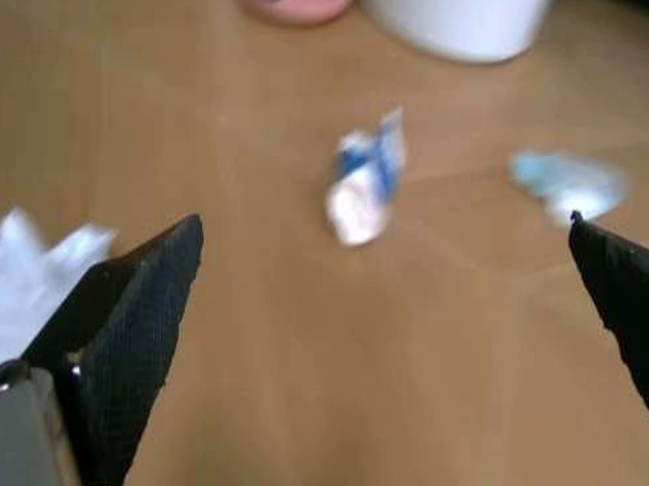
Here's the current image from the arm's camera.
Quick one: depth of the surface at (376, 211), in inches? The surface at (376, 211) has a depth from the camera of 19.2 inches.
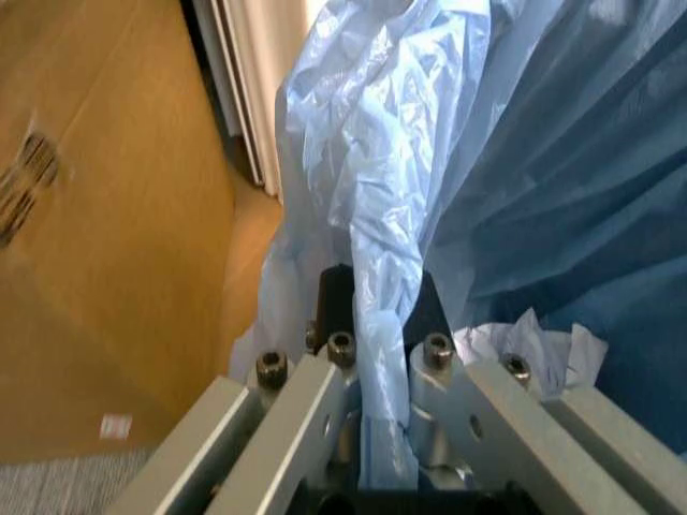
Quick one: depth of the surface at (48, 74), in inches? The surface at (48, 74) has a depth from the camera of 9.2 inches.
